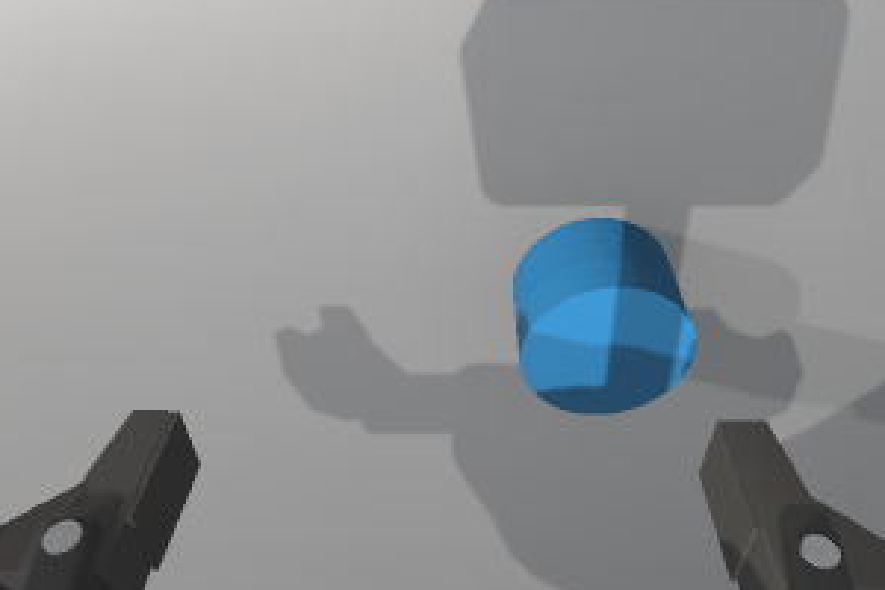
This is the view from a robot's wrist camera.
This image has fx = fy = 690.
**how far do I still have to push forward to be even with the cylinder
I need it in mm. Number only.**
42

**Where is the spot at pixel (591,266) left-right relative to the gripper fingers, and how far in mm?**
right: 29

**Is the spot at pixel (877,255) positioned less than 190 millimeters from the arm's fingertips? Write 1 for yes and 0 for no.**
1

**Quick check: fingertips to the spot at pixel (591,266), along the approach axis, how far in mm? Number only.**
50

**On which side, left or right, of the fingers is the cylinder?**
right

